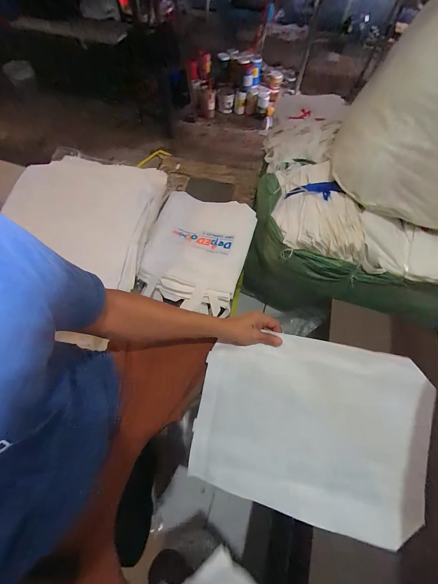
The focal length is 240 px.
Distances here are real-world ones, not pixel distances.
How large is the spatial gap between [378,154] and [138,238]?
788 mm

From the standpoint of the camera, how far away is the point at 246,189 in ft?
3.371

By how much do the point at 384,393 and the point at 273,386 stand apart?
206 mm

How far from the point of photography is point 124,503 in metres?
0.542

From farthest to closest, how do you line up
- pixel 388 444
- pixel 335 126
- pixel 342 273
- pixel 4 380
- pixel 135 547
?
pixel 335 126 → pixel 342 273 → pixel 135 547 → pixel 388 444 → pixel 4 380

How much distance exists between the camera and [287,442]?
48.2 cm

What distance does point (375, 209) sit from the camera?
804 mm

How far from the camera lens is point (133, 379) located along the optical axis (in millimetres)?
546

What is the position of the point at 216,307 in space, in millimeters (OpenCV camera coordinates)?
(-7, 44, 706)

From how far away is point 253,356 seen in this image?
528mm

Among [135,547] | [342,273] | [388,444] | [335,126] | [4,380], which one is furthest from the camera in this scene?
[335,126]

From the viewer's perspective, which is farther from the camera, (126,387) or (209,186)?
(209,186)

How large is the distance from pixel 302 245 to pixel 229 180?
1.623ft

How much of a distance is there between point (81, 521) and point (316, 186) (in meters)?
1.065

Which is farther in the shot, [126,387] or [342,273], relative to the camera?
[342,273]

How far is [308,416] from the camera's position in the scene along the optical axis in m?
0.492

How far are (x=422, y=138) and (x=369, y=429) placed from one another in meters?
0.772

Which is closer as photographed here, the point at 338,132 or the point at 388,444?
the point at 388,444

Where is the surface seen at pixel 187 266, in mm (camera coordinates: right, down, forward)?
(-96, -77, 738)

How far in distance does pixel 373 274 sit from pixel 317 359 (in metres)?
0.452

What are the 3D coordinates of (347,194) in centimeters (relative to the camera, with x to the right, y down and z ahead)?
(43.9, -33.5, 82.7)

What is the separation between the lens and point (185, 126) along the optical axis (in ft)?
6.791

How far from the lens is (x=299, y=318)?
107.1 centimetres
